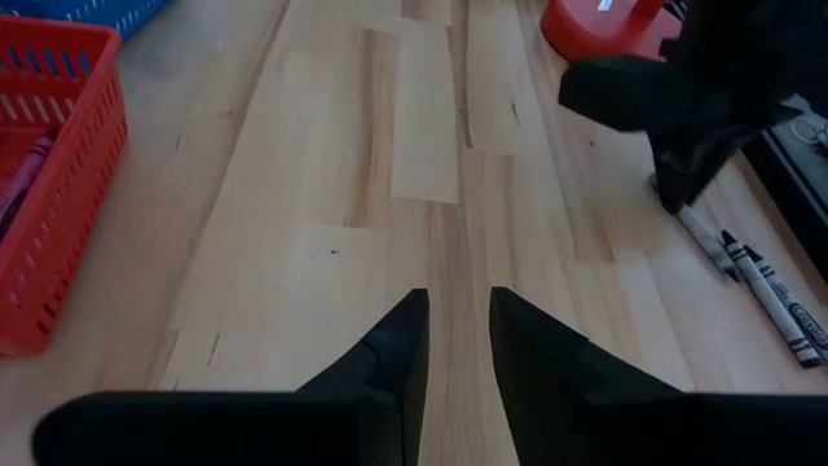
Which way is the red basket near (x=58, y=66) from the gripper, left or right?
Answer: Left, no doubt.
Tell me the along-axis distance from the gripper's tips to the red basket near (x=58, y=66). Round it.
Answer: It's 0.12 m.
